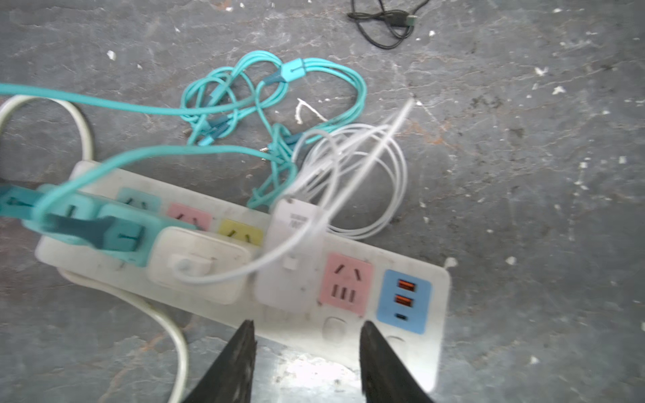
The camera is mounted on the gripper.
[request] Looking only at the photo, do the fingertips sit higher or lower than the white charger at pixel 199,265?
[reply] The fingertips are lower in the photo.
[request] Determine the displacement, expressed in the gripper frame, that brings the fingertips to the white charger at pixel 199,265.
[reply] 0.050 m to the left, 0.015 m up and 0.020 m forward from the fingertips.
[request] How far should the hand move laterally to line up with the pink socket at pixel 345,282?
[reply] About 0.027 m to the right.
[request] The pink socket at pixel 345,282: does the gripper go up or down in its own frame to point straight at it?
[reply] For pointing at the pink socket at pixel 345,282, the required vertical shift in the gripper frame is down.
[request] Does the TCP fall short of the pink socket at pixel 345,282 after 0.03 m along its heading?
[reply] yep
